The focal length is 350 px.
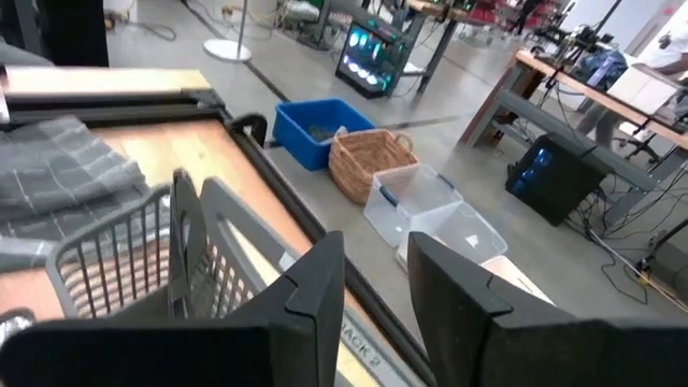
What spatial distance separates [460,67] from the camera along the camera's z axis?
485.5cm

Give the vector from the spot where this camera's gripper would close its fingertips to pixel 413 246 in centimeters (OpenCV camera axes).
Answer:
(0.9, -0.3, -1.2)

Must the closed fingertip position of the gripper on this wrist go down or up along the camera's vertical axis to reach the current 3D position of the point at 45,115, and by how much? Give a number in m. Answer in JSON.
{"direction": "up", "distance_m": 0.124}

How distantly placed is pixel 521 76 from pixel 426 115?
33.76 inches

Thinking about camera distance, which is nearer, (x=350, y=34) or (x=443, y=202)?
(x=443, y=202)

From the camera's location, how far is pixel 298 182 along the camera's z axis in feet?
6.323

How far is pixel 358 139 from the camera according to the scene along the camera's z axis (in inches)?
80.31

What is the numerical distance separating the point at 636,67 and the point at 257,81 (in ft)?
8.406

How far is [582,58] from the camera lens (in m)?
2.405

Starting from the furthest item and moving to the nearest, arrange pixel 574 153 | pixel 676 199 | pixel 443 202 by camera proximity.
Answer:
pixel 676 199
pixel 574 153
pixel 443 202

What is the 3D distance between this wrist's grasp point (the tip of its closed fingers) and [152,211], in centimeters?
23.8

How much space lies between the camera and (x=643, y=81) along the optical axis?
2.137 meters

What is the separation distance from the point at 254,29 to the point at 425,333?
3933 millimetres

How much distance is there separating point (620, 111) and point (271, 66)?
2.580 m

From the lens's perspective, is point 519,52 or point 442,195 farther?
point 519,52

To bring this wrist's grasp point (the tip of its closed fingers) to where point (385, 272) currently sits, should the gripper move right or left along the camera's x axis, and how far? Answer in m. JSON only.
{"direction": "right", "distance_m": 0.186}

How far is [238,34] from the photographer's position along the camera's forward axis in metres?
3.298

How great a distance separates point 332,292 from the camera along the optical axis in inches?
3.03

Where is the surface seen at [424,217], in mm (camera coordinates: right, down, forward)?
(384, 131, 1657)

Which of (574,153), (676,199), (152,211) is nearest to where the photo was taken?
(152,211)

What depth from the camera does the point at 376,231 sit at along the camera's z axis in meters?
1.818

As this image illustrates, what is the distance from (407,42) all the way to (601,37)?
4.681 feet

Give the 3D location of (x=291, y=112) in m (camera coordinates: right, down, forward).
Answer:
(-0.315, -0.478, 2.144)

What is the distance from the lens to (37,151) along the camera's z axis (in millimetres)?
402

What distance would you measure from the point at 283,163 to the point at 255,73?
117.3 cm

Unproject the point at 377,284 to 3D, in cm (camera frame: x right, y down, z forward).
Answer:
(15.5, 42.2, 156.3)

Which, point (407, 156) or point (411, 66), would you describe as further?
point (411, 66)
